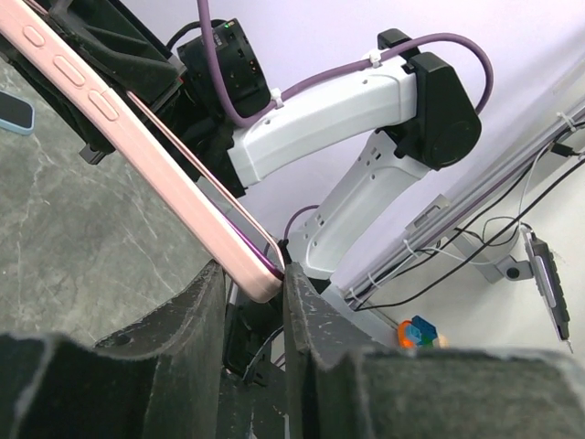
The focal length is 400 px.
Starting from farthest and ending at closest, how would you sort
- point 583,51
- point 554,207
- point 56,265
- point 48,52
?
point 554,207 > point 583,51 > point 56,265 > point 48,52

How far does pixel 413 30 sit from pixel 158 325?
2.464 ft

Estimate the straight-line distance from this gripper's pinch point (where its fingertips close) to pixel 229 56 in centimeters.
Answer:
19.7

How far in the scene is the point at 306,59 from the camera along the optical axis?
691mm

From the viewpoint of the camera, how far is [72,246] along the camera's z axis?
1.522ft

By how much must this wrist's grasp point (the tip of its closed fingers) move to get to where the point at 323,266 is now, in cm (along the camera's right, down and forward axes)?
(5.1, 4.0, 34.5)

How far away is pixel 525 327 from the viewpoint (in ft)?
3.866

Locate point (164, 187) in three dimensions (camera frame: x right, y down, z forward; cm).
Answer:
(-4.2, -1.1, 12.6)

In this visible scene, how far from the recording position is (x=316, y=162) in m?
0.778

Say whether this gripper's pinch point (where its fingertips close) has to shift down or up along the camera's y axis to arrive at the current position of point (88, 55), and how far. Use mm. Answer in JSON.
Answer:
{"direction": "up", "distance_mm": 82}

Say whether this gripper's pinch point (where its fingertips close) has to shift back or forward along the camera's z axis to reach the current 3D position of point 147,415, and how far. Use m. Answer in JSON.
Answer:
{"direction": "back", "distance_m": 0.092}

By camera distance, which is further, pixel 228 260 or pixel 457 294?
pixel 457 294

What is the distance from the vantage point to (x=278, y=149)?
0.343 meters

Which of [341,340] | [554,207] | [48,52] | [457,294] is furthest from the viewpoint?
[457,294]

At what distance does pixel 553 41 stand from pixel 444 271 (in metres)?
0.478

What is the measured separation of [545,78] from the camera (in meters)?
0.761

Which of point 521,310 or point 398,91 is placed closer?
point 398,91

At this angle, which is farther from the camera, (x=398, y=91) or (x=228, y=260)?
(x=398, y=91)

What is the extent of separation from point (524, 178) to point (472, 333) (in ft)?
1.941

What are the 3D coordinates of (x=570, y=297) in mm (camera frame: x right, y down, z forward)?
(790, 223, 1150)

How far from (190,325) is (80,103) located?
82 millimetres

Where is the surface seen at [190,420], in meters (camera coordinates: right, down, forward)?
(-0.021, 0.041, 0.079)

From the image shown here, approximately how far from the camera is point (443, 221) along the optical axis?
812mm

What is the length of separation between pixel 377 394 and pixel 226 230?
0.340 feet

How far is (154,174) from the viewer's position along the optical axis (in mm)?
125

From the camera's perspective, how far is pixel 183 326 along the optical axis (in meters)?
0.083

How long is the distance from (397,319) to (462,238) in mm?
284
